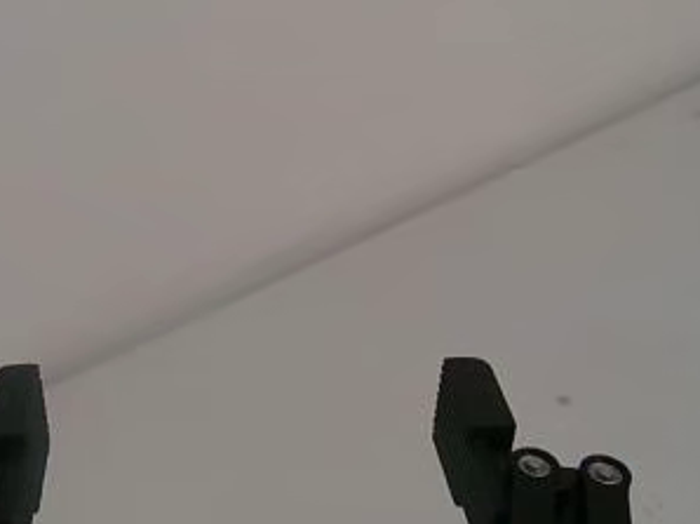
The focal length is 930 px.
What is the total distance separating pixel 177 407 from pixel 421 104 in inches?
9.08

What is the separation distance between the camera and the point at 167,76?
1.285ft

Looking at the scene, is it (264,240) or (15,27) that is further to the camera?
(264,240)

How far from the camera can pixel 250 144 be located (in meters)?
0.437

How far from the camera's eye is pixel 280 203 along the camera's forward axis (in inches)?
18.17

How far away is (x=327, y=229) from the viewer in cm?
48.9

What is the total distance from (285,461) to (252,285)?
157 mm

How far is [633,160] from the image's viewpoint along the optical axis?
1.723 feet

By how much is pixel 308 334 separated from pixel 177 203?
90 mm

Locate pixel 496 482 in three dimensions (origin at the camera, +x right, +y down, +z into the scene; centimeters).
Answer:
(2.2, 3.4, 14.7)

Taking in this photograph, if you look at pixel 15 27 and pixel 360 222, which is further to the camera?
pixel 360 222

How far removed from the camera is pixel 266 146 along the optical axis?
44.3cm

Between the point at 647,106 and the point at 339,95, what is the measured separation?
0.733 ft

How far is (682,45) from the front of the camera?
629mm

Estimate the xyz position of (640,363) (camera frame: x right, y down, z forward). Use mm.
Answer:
(109, 39, 370)

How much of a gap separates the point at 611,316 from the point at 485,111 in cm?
17.6

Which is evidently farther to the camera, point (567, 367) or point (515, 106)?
point (515, 106)

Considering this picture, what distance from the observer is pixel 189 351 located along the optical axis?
0.380 m

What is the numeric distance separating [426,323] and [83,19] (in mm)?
186

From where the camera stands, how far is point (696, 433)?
33.6 centimetres

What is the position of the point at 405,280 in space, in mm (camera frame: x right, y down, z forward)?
(23, 9, 423)
